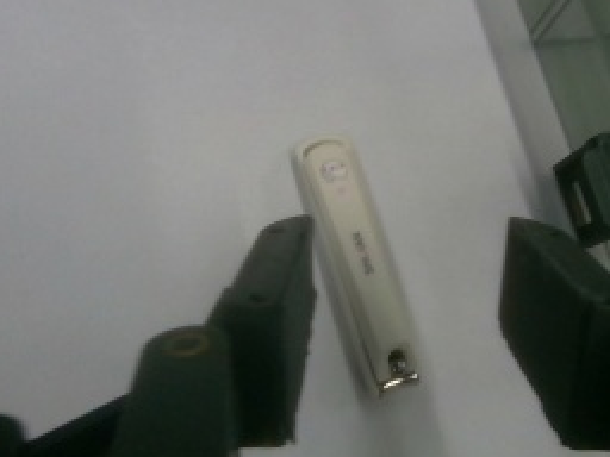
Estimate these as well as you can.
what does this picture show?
it shows a light-coloured nail clipper on a pale surface between two dark gripper fingers.

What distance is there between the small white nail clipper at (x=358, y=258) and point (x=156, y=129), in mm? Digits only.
66

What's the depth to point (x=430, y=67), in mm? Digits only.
160

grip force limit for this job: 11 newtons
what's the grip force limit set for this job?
the grip force limit is 11 newtons.

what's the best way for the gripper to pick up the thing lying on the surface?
pinch it across its narrow sides

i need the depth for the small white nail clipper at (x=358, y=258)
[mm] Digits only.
135

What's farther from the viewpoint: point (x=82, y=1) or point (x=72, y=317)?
point (x=82, y=1)

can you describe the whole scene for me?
a cream-coloured nail clipper is lying at a slant on a plain, pale surface. dark gripper fingers come in from the left and right, with the clipper between them. a bit of a greenish area and another dark part show at the right edge.

